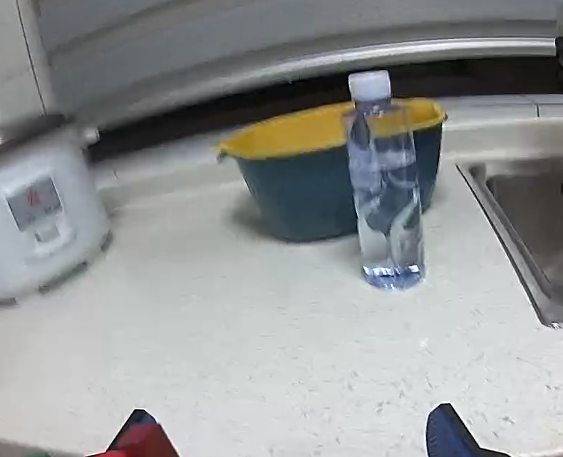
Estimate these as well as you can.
**the point at (271, 102) vs the point at (460, 253), which is further away**
Farther: the point at (271, 102)

**What depth does the camera see the point at (343, 147) at?**
Roughly 40.4 centimetres.

**Is the distance from the camera to the point at (33, 186) smaller than the distance from the camera to the point at (301, 374)?**
No.

**Please tell me the depth of the point at (227, 424) as seen from the camera.**
Its depth is about 26.2 centimetres.

**Roughly how far is the point at (343, 147) from the point at (271, 102) in the actual scene?**
I get 43.3 centimetres.

